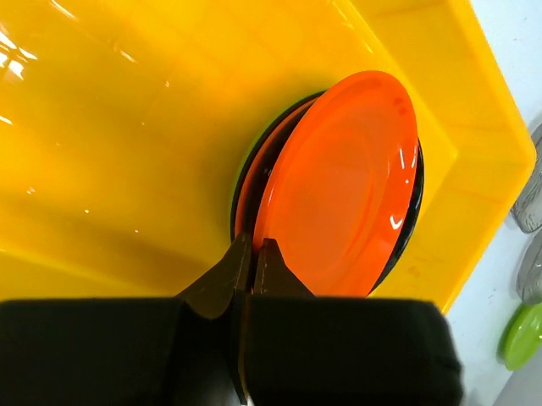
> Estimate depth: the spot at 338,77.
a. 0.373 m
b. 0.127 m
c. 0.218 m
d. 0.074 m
c
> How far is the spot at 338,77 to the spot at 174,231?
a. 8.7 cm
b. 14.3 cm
b
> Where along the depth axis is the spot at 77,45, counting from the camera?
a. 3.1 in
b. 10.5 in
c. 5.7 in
c
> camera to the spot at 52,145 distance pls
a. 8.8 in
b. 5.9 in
b
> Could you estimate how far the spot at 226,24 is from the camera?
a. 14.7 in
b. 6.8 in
b
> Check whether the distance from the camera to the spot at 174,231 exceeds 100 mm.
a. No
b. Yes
b
